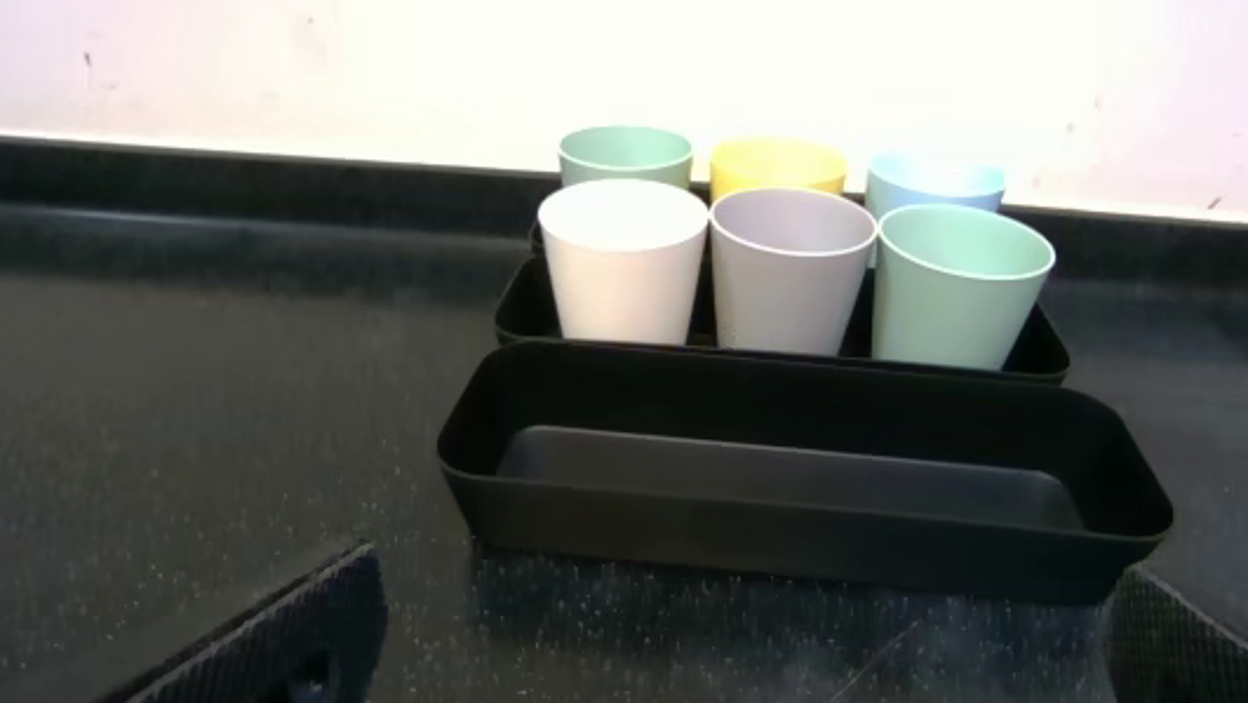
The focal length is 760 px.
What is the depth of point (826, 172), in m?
0.421
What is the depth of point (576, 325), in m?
0.342
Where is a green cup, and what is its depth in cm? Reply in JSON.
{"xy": [960, 316], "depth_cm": 32.1}
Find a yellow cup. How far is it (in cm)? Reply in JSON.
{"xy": [755, 163], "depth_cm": 42.3}
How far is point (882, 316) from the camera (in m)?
0.349
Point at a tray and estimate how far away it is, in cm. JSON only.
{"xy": [671, 457], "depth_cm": 33.5}
